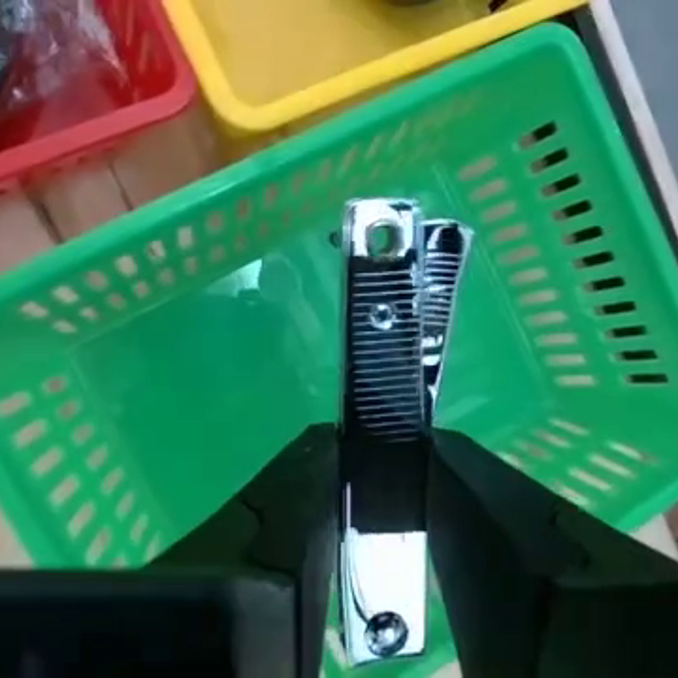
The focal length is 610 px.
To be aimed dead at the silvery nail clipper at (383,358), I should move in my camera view up.
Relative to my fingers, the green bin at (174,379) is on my left.
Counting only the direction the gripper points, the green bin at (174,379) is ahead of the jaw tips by 2.5 inches.
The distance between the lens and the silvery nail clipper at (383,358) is 3.8 inches.
